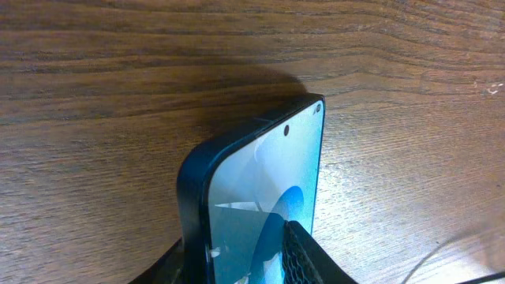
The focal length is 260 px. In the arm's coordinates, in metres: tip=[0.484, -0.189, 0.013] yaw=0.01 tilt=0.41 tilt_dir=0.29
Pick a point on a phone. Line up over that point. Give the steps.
Phone: pixel (248, 177)
Where the gripper would land: (250, 233)
Gap right in the image ≈ -0.007 m
Gap up in the image ≈ 0.032 m
Image right, in the arm's axes = (cos(yaw), sin(yaw)) = (cos(0.01), sin(0.01)) = (1.000, 0.010)
Image up, in the arm's axes = (-sin(yaw), cos(yaw)) = (-0.010, 1.000)
Move = gap right * image right + gap up * image up = -0.007 * (1.000, 0.010) + 0.032 * (-0.010, 1.000) = (-0.007, 0.032) m
Goal = tip + move = (0.484, -0.189) + (-0.007, 0.032) = (0.477, -0.157) m
Distance to move = sqrt((-0.007)^2 + 0.032^2) = 0.033 m
Already lined up (within 0.02 m)? 0.033 >= 0.02, so no
